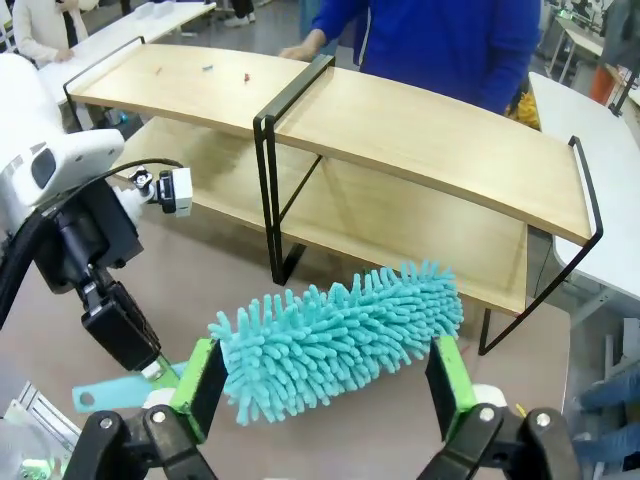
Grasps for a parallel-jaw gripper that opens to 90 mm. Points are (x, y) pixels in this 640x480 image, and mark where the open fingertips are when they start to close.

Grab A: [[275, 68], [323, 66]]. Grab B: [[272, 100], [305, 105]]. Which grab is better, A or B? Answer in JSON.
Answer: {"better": "B", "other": "finger_hits_object"}

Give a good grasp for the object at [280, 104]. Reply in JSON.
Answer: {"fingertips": [[276, 87], [318, 100]]}

